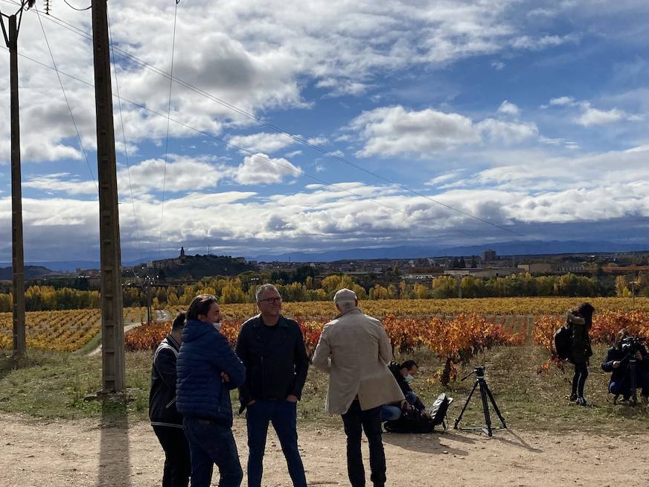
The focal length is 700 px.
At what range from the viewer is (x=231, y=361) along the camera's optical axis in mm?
5342

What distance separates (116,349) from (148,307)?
30.4 m

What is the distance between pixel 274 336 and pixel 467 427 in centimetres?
585

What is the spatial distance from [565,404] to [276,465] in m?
6.62

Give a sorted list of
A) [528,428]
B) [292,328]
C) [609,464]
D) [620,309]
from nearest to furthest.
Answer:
[292,328] → [609,464] → [528,428] → [620,309]

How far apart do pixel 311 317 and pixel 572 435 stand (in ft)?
119

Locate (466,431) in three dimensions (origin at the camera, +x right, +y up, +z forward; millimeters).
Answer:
(2142, -2860, 10671)

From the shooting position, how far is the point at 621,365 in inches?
494

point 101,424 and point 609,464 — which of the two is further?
point 101,424

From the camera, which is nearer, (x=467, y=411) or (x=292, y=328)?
(x=292, y=328)

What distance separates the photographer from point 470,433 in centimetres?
1059

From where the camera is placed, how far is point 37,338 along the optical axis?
4087cm

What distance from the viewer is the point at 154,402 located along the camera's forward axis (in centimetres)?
572

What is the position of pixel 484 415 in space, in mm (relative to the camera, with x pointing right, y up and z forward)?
(2493, -2687, 11002)

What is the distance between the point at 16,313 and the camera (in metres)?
20.4

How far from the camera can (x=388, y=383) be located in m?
6.49

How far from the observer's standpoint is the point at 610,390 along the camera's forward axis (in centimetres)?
1260

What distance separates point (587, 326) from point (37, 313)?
71233 millimetres

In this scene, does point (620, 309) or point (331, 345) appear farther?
point (620, 309)

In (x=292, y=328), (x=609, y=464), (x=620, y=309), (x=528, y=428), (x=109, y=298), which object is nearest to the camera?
(x=292, y=328)

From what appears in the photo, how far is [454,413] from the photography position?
479 inches

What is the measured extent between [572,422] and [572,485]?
156 inches

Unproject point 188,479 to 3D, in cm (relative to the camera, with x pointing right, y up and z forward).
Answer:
(-117, -204, 592)
